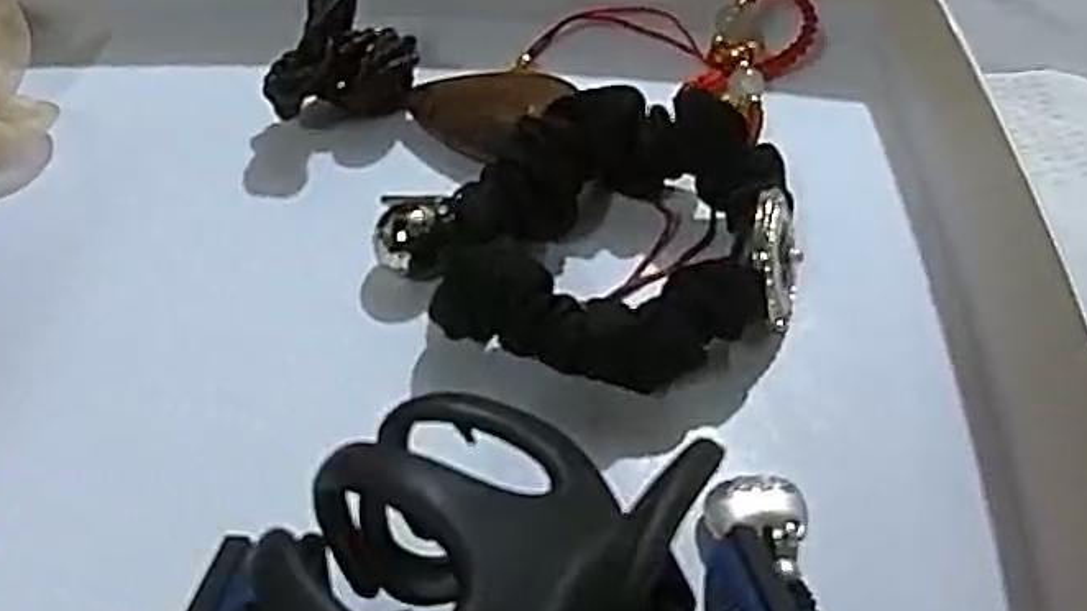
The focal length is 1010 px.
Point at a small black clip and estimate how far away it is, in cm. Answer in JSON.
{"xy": [342, 73], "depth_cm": 20.2}
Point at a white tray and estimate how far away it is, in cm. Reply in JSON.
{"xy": [1041, 270], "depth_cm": 14.5}
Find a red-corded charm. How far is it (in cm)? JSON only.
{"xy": [744, 48], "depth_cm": 22.0}
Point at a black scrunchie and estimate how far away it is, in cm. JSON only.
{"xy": [613, 245], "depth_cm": 18.5}
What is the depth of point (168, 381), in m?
0.165
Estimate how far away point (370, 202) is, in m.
0.194
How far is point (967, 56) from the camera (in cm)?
17.5
